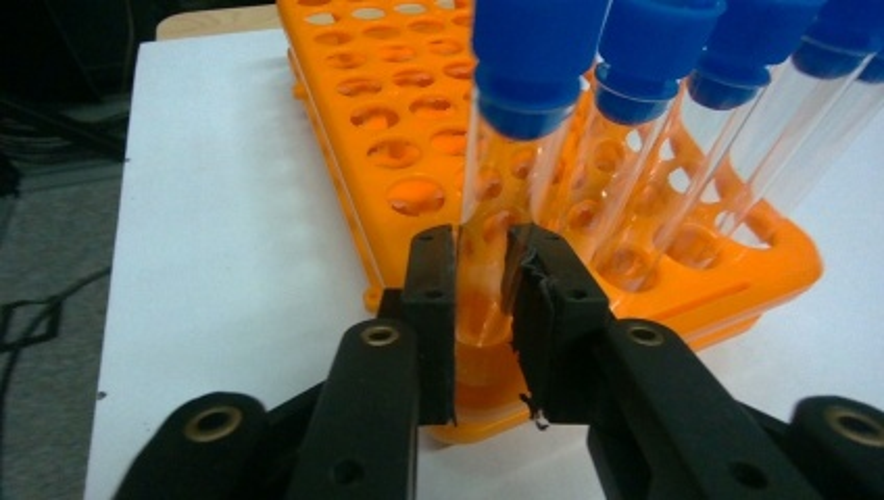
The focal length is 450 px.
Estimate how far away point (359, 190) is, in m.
0.14
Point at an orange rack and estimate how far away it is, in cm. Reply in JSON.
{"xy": [382, 61], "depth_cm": 19.4}
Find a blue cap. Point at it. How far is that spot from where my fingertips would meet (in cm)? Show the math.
Where the fingertips would meet: pixel (480, 280), depth ≈ 11.4 cm
Blue cap: pixel (534, 36), depth ≈ 5.3 cm
Forward = object depth - fingertip depth = 5.3 - 11.4 = -6.1 cm
Right of the fingertips ≈ 0.1 cm
Down from the fingertips ≈ -3.2 cm
Distance = sqrt(forward^2 + right^2 + down^2) = sqrt((-6.1)^2 + 0.1^2 + (-3.2)^2) = 6.9 cm
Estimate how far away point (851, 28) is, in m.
0.08
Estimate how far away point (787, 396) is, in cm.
15.4
